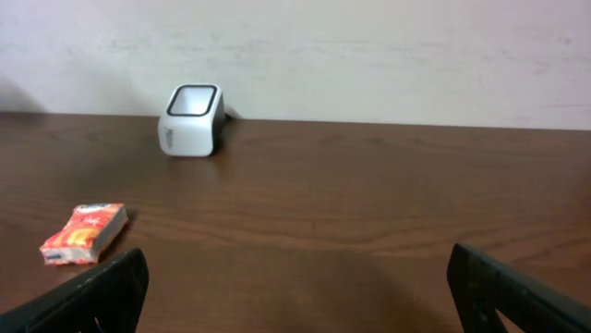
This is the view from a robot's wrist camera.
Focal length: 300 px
### Which is the closer of the two, the point at [307, 63] or the point at [113, 181]?
point at [113, 181]

### Distance of the point at [489, 43] from the lens in cm? Round it. Number only.
50

### For the point at [301, 305] and the point at [542, 308], which is farther from the camera?
point at [301, 305]

### Estimate depth: the point at [255, 230]. In cm, please. Round it. Number only.
34

